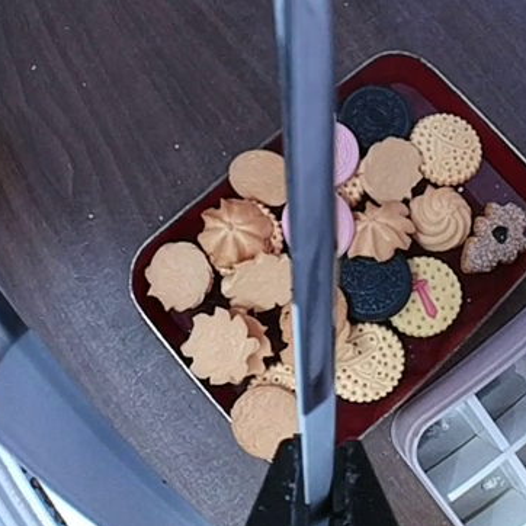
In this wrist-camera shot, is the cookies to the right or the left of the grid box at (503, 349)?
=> Left
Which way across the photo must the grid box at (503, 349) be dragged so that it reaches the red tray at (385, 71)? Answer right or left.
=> Left
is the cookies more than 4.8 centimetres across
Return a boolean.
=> False
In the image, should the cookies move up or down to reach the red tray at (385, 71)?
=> Up
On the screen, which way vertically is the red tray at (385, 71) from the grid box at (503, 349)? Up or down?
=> Up
